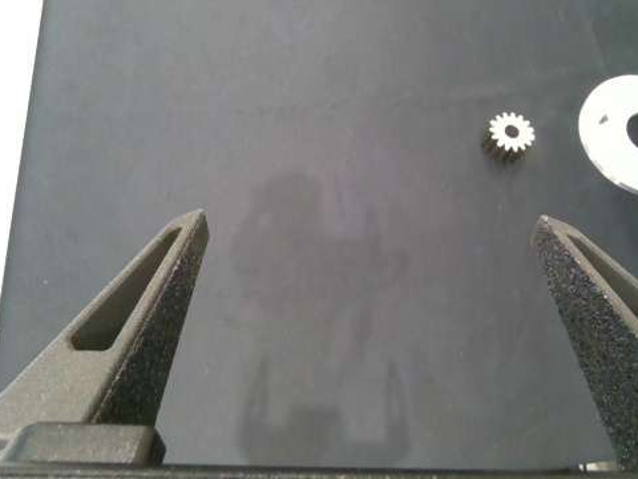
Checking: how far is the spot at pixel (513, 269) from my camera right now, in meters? 0.382 m
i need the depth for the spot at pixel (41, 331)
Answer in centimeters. 35.7 cm
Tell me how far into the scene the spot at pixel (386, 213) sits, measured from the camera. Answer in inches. 15.6 in
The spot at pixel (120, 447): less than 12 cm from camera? yes
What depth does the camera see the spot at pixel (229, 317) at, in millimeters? 365 mm
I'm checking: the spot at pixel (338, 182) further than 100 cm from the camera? no
